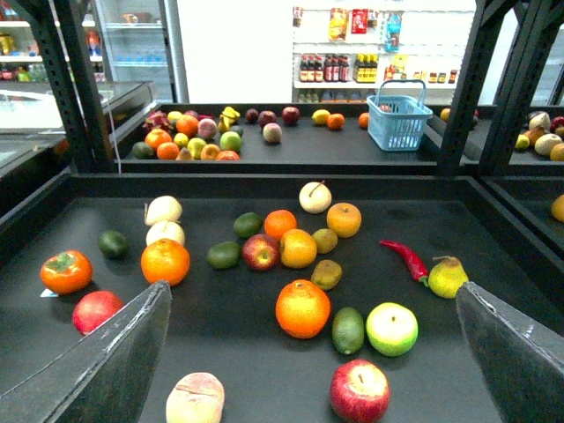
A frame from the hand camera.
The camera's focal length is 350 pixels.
The z-distance from the camera to the spot at (22, 358) is 57.9 centimeters.
The distance from the camera to the spot at (92, 124) comes out to 100.1 centimeters.
Comparing the spot at (252, 352) and the spot at (109, 235), the more distant object is the spot at (109, 235).
Weighing the spot at (225, 330) against the spot at (48, 29) for camera distance, the nearer is the spot at (225, 330).
